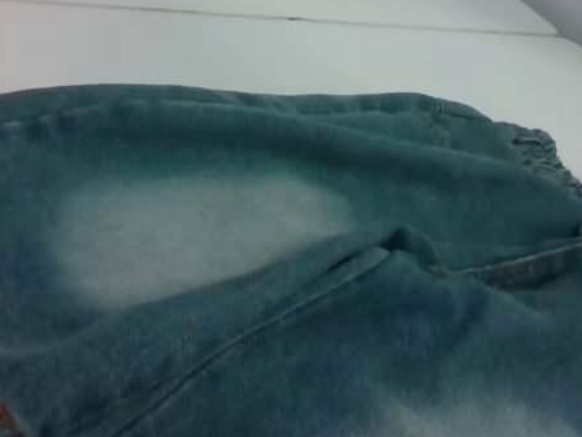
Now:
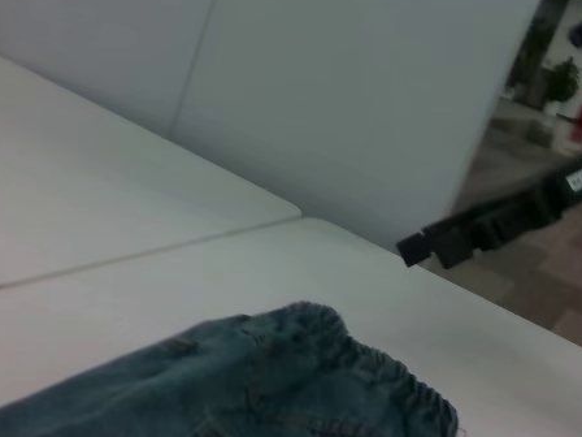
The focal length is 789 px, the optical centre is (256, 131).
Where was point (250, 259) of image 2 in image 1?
[501, 56]
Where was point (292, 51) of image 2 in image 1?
out of view
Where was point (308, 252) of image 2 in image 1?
[557, 66]
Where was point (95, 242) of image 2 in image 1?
[371, 7]
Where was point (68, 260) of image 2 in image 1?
[349, 14]
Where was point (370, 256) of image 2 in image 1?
out of view
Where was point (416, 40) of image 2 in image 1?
out of view
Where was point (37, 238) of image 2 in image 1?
out of view
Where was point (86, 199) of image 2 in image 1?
out of view
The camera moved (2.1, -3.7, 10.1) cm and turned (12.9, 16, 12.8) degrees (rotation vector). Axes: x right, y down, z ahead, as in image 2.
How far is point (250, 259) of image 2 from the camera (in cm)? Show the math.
In image 1: (501, 56)
Lens distortion: small
Corrected for the turn = (501, 56) rotated by (-12.9, -16, -12.8) degrees = (272, 207)
Shift in y = 207 − 259 = -52 px
Pixels from centre = 207 − 131 = 76 px
Depth = (focal length × move down − pixels from centre × move ahead) ÷ shift = (789 × (-3.7) − 76 × 10.1) ÷ (-52) = (-2919.3 − 767.6) ÷ (-52) = -3686.9 ÷ (-52) = 70.9 cm
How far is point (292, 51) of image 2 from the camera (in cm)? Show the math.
In image 1: out of view, so can't triangulate
Depth ≈ 99.3 cm
